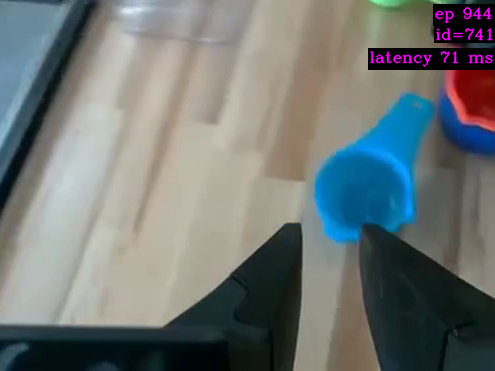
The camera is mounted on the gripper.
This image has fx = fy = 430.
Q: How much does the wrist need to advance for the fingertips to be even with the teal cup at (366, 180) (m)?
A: Approximately 0.237 meters.
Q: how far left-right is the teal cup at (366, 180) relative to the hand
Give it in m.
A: 0.048 meters to the right.
